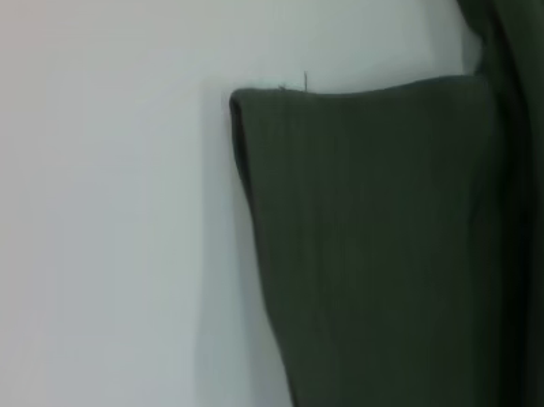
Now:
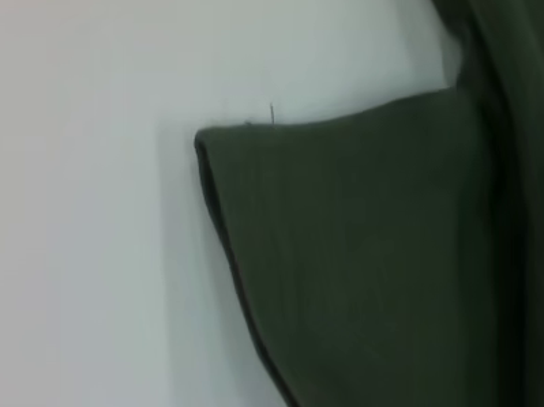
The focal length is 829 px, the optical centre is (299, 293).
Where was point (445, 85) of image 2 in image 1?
[464, 72]
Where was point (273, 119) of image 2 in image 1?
[306, 86]
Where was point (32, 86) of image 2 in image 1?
[79, 33]
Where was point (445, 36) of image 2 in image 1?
[466, 28]
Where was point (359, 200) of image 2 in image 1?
[382, 171]
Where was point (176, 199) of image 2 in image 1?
[211, 153]
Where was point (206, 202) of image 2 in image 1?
[239, 159]
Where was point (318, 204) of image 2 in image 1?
[344, 171]
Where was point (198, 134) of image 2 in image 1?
[234, 93]
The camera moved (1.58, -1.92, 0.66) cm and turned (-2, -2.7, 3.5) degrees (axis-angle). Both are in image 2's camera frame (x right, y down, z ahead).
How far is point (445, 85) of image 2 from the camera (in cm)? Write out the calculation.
In image 1: (464, 72)
Lens distortion: small
With the camera's turn undone = (464, 72) rotated by (2, 2.7, -3.5) degrees = (492, 27)
Parallax in y = 27 − 85 = -58 px
Pixels from centre = 27 − 293 = -266 px
Depth = (focal length × move down − pixels from centre × move ahead) ÷ parallax = (829 × (-1.92) − (-266) × 0.66) ÷ (-58) = (-1591.68 − (-175.56)) ÷ (-58) = -1416.12 ÷ (-58) = 24.4 cm
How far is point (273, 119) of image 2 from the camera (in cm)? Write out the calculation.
In image 1: (306, 86)
Lens distortion: small
With the camera's turn undone = (306, 86) rotated by (2, 2.7, -3.5) degrees = (332, 53)
Parallax in y = 53 − 119 = -66 px
Pixels from centre = 53 − 293 = -240 px
Depth = (focal length × move down − pixels from centre × move ahead) ÷ parallax = (829 × (-1.92) − (-240) × 0.66) ÷ (-66) = (-1591.68 − (-158.4)) ÷ (-66) = -1433.28 ÷ (-66) = 21.7 cm
